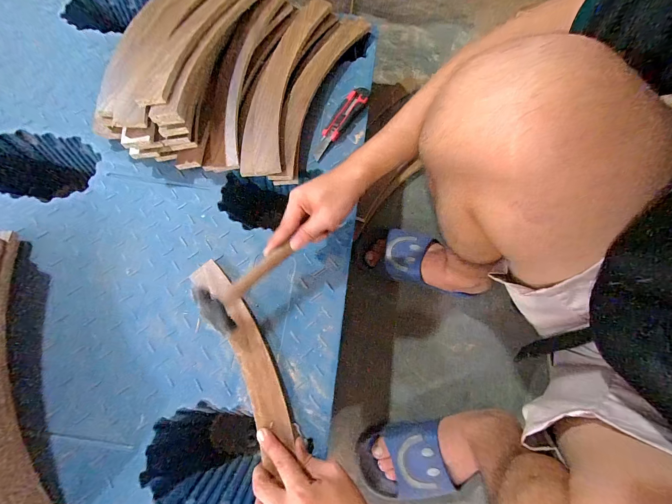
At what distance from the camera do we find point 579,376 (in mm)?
345

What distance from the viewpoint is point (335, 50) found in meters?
0.630

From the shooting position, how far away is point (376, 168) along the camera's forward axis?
39.3 centimetres

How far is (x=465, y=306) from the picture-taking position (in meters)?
0.616

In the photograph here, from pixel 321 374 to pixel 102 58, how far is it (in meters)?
0.779

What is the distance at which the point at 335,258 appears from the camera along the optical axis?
0.505m

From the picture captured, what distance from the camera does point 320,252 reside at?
0.503m

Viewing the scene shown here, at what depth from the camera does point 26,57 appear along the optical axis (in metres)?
0.619

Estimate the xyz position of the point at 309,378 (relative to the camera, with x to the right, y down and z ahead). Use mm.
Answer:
(-40, 191, 443)

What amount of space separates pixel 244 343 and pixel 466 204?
362 millimetres

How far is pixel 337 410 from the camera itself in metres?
0.557

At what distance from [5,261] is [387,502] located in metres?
0.739

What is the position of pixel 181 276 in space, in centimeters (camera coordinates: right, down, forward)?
(-25.6, 4.0, 48.4)

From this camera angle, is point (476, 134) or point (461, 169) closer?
point (476, 134)

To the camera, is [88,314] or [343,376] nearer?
[88,314]

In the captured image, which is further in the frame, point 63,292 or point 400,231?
point 400,231

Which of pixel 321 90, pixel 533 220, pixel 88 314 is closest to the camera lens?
pixel 533 220

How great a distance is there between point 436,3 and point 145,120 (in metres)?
0.964

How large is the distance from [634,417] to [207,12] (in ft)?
2.743

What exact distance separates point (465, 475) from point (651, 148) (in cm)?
51.7

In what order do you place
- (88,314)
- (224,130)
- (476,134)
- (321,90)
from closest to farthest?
1. (476,134)
2. (88,314)
3. (224,130)
4. (321,90)

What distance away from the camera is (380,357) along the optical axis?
601 millimetres

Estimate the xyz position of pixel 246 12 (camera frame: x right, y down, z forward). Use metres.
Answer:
(-0.181, -0.486, 0.595)
